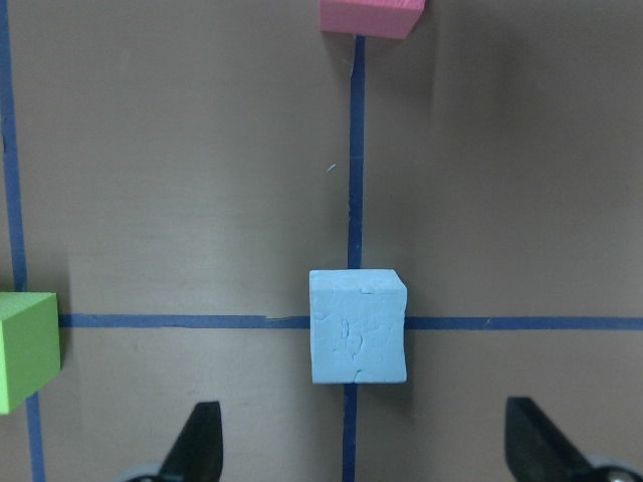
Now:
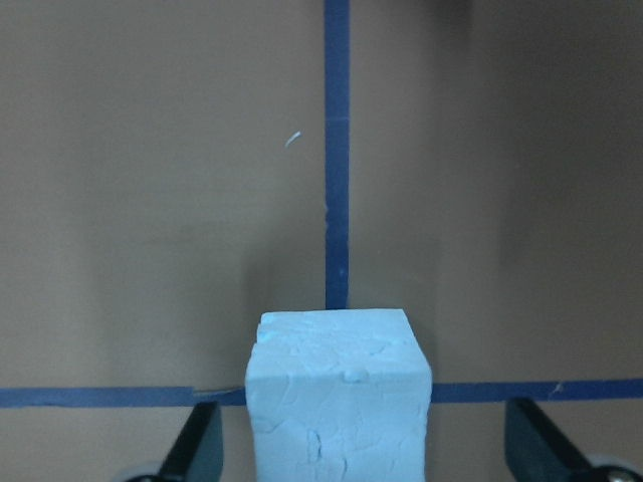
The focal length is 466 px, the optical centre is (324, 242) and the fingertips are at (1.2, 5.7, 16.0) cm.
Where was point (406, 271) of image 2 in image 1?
[395, 247]
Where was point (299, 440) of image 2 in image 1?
[337, 324]
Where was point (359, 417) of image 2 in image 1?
[369, 312]
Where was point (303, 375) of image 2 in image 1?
[341, 289]
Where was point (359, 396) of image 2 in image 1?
[369, 301]
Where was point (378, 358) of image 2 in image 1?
[379, 284]
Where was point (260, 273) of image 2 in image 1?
[310, 246]
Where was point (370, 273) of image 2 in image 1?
[374, 247]
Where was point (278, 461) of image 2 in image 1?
[326, 335]
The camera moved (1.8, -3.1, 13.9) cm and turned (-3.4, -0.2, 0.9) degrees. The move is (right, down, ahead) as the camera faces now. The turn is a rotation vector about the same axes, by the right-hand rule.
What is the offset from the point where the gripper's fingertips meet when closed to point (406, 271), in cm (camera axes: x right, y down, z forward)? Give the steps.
Same point in image 1: (395, 247)
Lens distortion: small
Without the rotation = (395, 247) rotated by (3.4, 0.2, -0.9) degrees = (397, 218)
Disparity in y = 218 − 271 = -53 px
Pixels from centre = 218 − 242 = -24 px
Depth = (focal length × move down − pixels from centre × move ahead) / disparity = (466 × (-3.1) − (-24) × 13.9) / (-53) = (-1444.6 − (-333.6)) / (-53) = -1111 / (-53) = 21.0 cm
Right of the camera = (x − centre x) × depth / focal length = (406 − 324) × 21.0 / 466 = 3.7 cm
Down from the camera = (y − centre y) × depth / focal length = (271 − 242) × 21.0 / 466 = 1.3 cm
From the fingertips = (right, down, depth) − fingertips = (3.7, 1.3, 21.0) − (1.2, 5.7, 16.0) = (2.5, -4.4, 5.0) cm
Between the fingers? no
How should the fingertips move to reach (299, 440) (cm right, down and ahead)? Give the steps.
Same point in image 1: (337, 324)
Lens distortion: small
Without the rotation = (337, 324) rotated by (3.4, 0.2, -0.9) degrees = (340, 296)
Disparity in y = 296 − 440 = -144 px
Pixels from centre = 296 − 242 = 54 px
Depth = (focal length × move down − pixels from centre × move ahead) / disparity = (466 × (-3.1) − 54 × 13.9) / (-144) = (-1444.6 − 750.6) / (-144) = -2195.2 / (-144) = 15.2 cm
Right of the camera = (x − centre x) × depth / focal length = (299 − 324) × 15.2 / 466 = -0.8 cm
Down from the camera = (y − centre y) × depth / focal length = (440 − 242) × 15.2 / 466 = 6.5 cm
From the fingertips = (right, down, depth) − fingertips = (-0.8, 6.5, 15.2) − (1.2, 5.7, 16.0) = (-2.0, 0.8, -0.8) cm
Between the fingers? maybe
